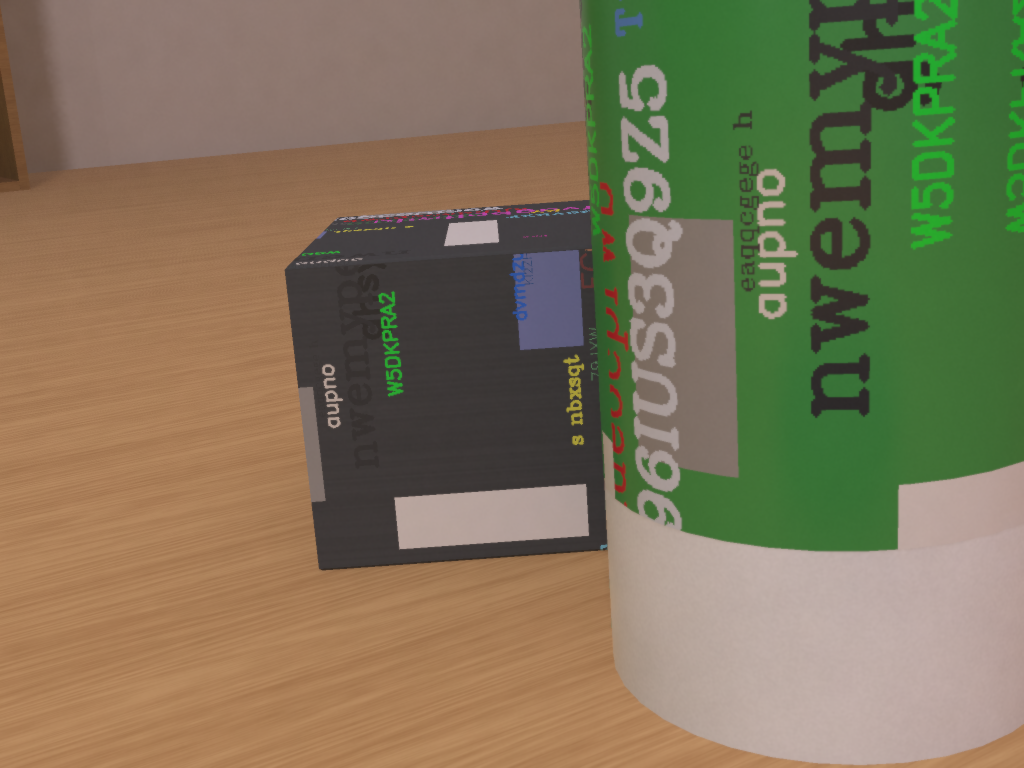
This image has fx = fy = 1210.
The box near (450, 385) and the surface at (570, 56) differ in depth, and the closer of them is the box near (450, 385).
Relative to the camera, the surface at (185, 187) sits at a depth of 165.6 centimeters.
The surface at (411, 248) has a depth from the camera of 30.8 centimeters.
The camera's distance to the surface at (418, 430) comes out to 30.3 centimeters.
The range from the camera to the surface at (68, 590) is 31.1 centimeters.
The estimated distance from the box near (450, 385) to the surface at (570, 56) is 265.9 centimeters.
